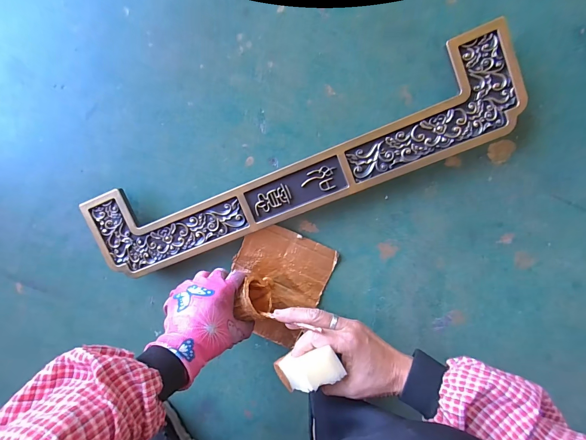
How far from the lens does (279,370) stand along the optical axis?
13.91 inches

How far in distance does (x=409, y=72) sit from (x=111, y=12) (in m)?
0.414

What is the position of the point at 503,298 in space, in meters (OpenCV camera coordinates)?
(0.301, 0.113, 0.432)

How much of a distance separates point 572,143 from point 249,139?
16.81 inches

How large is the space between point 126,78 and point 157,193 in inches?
6.60

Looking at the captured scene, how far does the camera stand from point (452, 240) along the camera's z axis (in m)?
0.426

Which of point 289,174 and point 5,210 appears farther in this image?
point 5,210

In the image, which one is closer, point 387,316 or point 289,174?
point 289,174

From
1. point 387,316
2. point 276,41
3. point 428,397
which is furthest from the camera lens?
point 387,316

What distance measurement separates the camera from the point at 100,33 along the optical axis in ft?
1.393

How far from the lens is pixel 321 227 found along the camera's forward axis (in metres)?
0.439

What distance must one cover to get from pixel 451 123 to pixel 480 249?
0.182 metres

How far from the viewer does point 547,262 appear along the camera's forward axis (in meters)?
0.418

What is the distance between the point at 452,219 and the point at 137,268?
1.495ft

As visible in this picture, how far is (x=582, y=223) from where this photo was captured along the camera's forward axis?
0.405 metres

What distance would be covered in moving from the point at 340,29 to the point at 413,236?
297 mm

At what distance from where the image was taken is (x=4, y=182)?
0.473 m

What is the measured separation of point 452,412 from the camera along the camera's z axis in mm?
266

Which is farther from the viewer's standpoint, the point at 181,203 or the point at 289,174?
the point at 181,203

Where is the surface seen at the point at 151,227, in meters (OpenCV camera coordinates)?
(-0.202, 0.011, 0.430)

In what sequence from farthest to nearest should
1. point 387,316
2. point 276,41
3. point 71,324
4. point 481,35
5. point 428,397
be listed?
1. point 71,324
2. point 387,316
3. point 276,41
4. point 481,35
5. point 428,397

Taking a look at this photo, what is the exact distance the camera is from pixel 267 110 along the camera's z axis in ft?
1.381

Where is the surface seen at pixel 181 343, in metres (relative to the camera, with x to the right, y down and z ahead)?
(-0.117, 0.130, 0.318)
